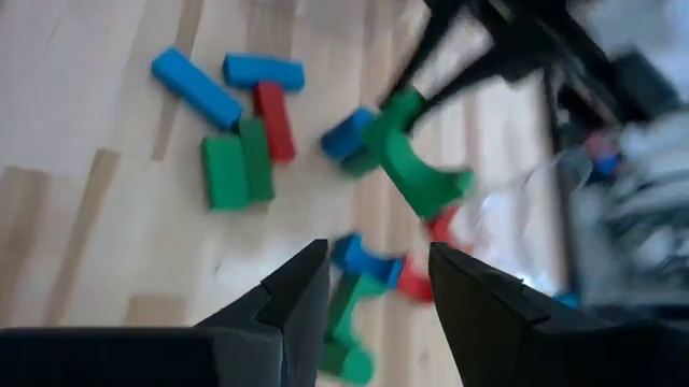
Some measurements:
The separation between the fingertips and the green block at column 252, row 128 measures 23.4cm.
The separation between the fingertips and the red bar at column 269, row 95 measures 25.7cm.
